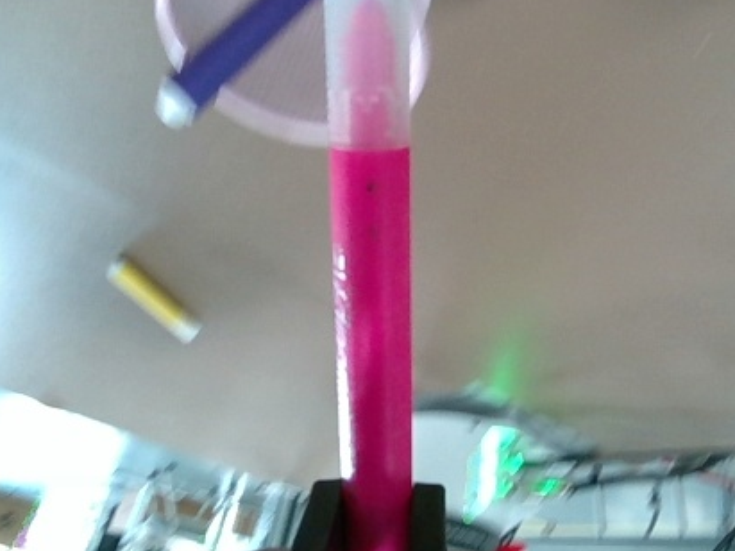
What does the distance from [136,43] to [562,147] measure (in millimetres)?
240

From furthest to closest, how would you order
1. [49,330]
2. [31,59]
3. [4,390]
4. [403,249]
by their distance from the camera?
[4,390]
[49,330]
[31,59]
[403,249]

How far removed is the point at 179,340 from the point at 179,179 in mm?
319

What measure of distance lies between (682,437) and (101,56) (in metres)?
0.64

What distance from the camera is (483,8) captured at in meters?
0.31

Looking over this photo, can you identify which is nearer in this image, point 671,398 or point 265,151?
point 265,151

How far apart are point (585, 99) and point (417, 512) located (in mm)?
262

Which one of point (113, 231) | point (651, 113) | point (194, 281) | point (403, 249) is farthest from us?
point (194, 281)

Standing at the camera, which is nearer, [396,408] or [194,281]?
[396,408]

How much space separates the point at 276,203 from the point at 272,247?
64 mm

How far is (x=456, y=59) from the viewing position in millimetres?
340

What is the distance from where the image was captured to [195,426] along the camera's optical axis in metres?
1.10

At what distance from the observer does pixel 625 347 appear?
22.12 inches

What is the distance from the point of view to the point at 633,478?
0.85m

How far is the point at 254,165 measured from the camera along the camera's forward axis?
18.12 inches

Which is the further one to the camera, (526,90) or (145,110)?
(145,110)

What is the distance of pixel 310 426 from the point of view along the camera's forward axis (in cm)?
96.5

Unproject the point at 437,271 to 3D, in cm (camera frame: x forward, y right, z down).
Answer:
(52.3, 5.3, -0.3)

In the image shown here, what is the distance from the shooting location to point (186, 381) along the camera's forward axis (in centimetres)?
90.4

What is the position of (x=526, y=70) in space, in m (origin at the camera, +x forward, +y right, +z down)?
(0.335, 0.079, -0.101)

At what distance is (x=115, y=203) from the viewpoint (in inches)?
21.52

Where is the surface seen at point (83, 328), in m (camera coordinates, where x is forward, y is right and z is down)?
(0.811, -0.320, 0.060)

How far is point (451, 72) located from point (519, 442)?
540mm
